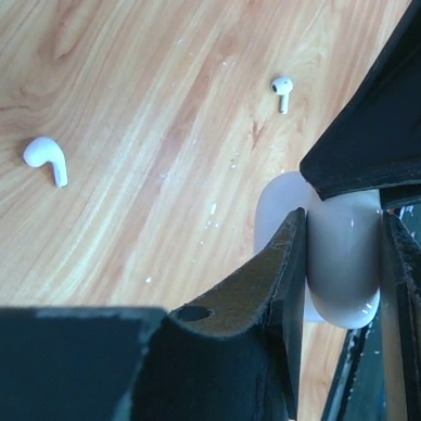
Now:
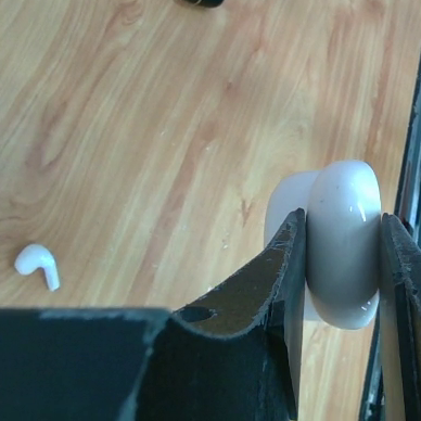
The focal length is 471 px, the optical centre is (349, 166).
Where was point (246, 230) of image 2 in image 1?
[255, 153]
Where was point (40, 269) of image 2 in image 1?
[49, 164]
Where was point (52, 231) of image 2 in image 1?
[62, 126]
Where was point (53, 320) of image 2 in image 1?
on the gripper
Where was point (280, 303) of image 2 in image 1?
on the gripper
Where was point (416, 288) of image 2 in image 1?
on the gripper
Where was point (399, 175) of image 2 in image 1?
hidden
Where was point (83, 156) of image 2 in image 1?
[97, 53]
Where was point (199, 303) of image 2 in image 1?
on the gripper
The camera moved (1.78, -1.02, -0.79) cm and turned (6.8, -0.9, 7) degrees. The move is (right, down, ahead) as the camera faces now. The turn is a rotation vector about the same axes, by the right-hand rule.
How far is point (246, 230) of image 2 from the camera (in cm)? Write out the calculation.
In image 1: (255, 153)
Lens distortion: small
Corrected for the turn = (255, 153) rotated by (-6.8, 0.9, -7) degrees = (265, 220)
Parallax in x = 265 - 246 = 19 px
Pixels from centre = 265 - 349 = -84 px
Depth = (focal length × move right - pixels from centre × move ahead) / parallax = (471 × 1.78 - (-84) × (-0.79)) / 19 = (838.38 - 66.36) / 19 = 772.02 / 19 = 40.6 cm
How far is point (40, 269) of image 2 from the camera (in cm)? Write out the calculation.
In image 1: (49, 164)
Lens distortion: small
Corrected for the turn = (49, 164) rotated by (-6.8, 0.9, -7) degrees = (61, 256)
Parallax in x = 61 - 40 = 21 px
Pixels from centre = 61 - 349 = -288 px
Depth = (focal length × move right - pixels from centre × move ahead) / parallax = (471 × 1.78 - (-288) × (-0.79)) / 21 = (838.38 - 227.52) / 21 = 610.86 / 21 = 29.1 cm
